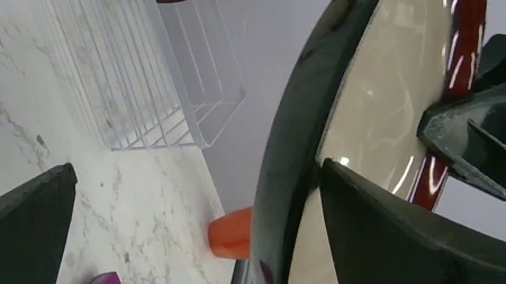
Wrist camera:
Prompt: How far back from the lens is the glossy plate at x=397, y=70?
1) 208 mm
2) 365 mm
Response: 1

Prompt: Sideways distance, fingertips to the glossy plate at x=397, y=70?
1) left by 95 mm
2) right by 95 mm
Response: 2

